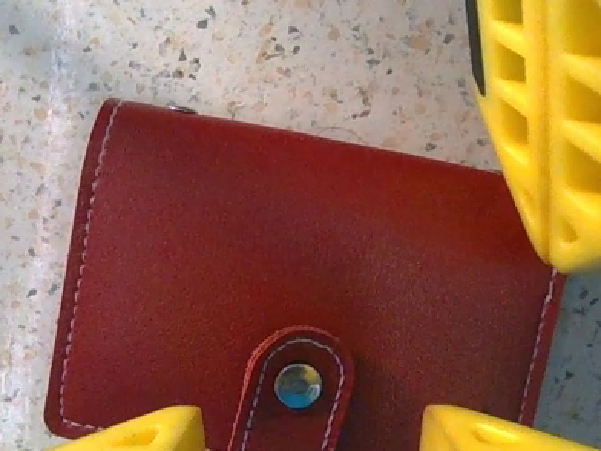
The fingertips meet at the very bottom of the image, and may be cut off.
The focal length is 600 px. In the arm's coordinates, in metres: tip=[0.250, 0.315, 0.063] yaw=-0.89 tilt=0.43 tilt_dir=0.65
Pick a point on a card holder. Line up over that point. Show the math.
Card holder: at (270, 253)
Spot straight below the gripper: (309, 382)
Gap right in the image ≈ -0.007 m
Gap up in the image ≈ 0.025 m
Image right, in the arm's axes = (cos(yaw), sin(yaw)) = (cos(-0.89), sin(-0.89)) = (0.629, -0.777)
Image up, in the arm's axes = (-sin(yaw), cos(yaw)) = (0.777, 0.629)
Move = gap right × image right + gap up × image up = -0.007 × (0.629, -0.777) + 0.025 × (0.777, 0.629) = (0.015, 0.021) m
Target = tip + move = (0.250, 0.315) + (0.015, 0.021) = (0.265, 0.336) m
Distance to move = √(0.015² + 0.021²) = 0.026 m
Lined up before the move (within 0.02 m)? 0.026 ≥ 0.02, so no
